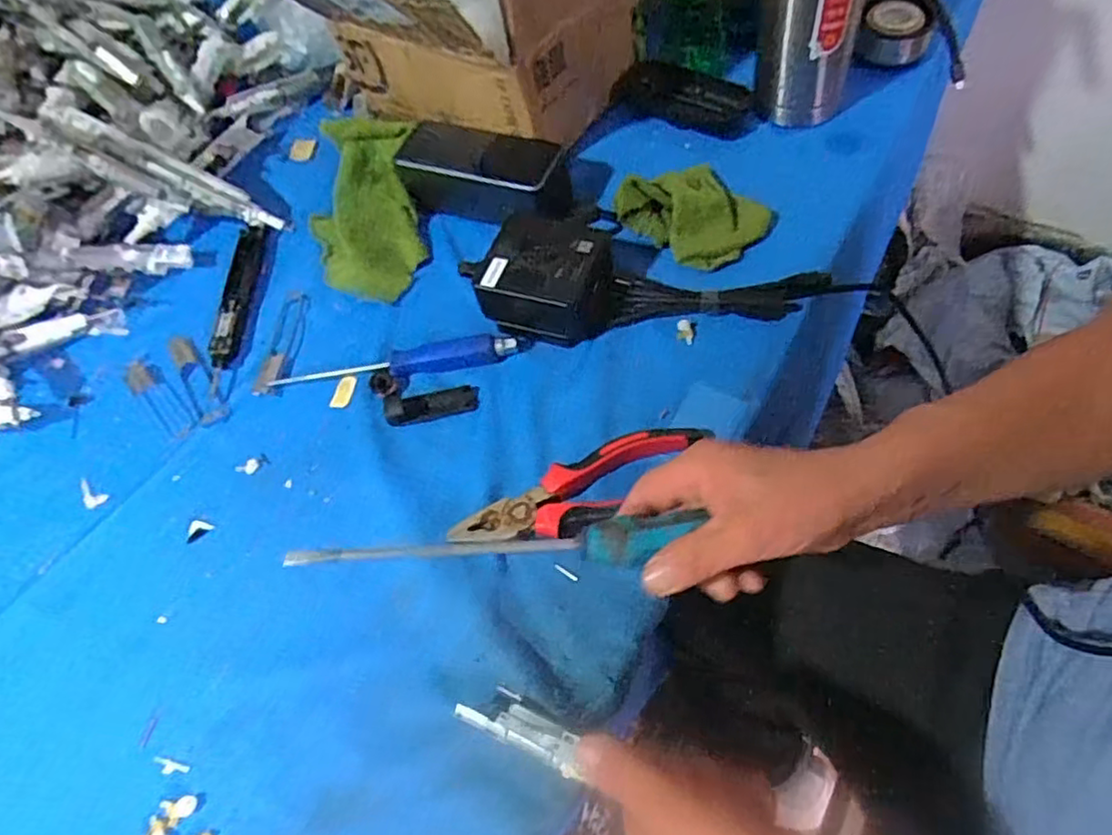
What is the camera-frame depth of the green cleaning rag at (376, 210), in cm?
52.9
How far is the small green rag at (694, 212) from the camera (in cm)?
50.6
